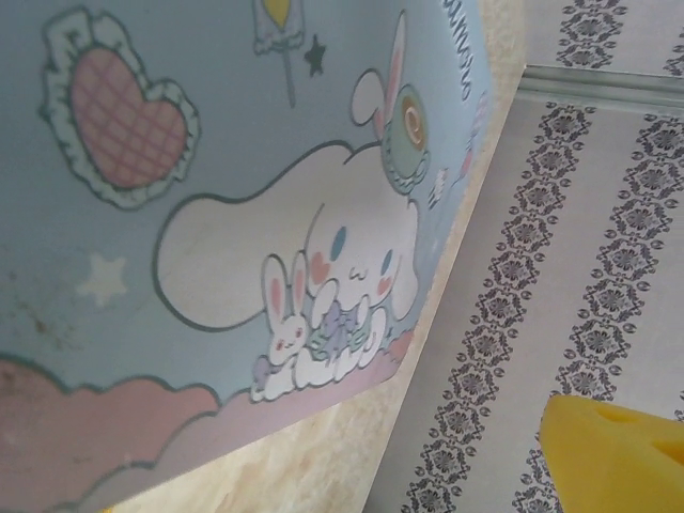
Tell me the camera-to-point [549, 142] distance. approximately 644mm
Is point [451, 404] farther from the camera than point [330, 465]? yes
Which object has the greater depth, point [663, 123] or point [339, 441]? point [663, 123]
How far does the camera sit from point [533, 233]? approximately 627mm
